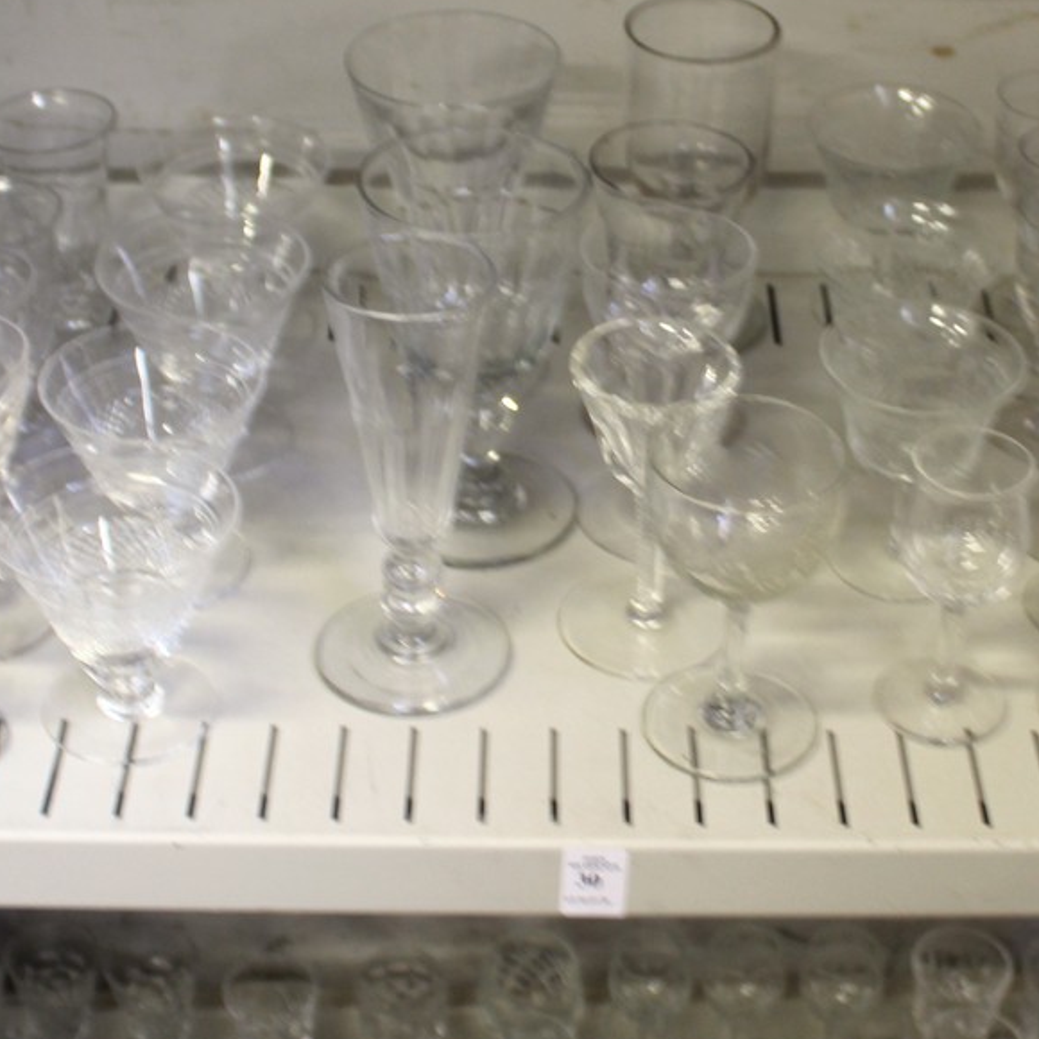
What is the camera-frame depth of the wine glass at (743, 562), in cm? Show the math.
Edge pixels: (762, 397), (716, 783)
True span across the view: about 20.8 cm
Span in pixels = sqrt((762 - 716)^2 + (783 - 397)^2) = 389 px
Focal length: about 2190 px
Depth = focal length * true span / span in pixels = 2190 * 20.8 / 389 = 117.1 cm
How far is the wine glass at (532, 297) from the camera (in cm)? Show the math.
Edge pixels: (480, 140), (489, 567)
True span across the view: about 25.3 cm
Span in pixels = sqrt((489 - 480)^2 + (567 - 140)^2) = 427 px
Depth = focal length * true span / span in pixels = 2190 * 25.3 / 427 = 129.8 cm
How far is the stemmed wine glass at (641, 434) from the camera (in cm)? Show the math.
Edge pixels: (657, 318), (641, 680)
True span across the view: about 20.4 cm
Span in pixels = sqrt((657 - 641)^2 + (680 - 318)^2) = 362 px
Depth = focal length * true span / span in pixels = 2190 * 20.4 / 362 = 123.4 cm
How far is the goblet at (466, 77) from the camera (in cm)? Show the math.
Edge pixels: (344, 64), (560, 64)
True span across the view: about 13.9 cm
Span in pixels = 560 - 344 = 216 px
Depth = focal length * true span / span in pixels = 2190 * 13.9 / 216 = 140.9 cm
